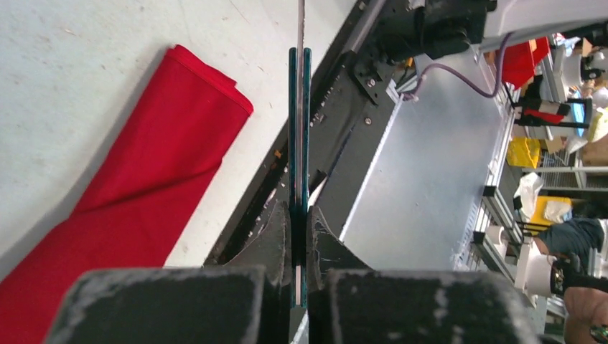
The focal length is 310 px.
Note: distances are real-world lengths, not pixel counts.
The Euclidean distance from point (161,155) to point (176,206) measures four centimetres.
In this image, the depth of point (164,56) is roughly twenty-six centimetres.
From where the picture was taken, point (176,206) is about twenty-five centimetres away.
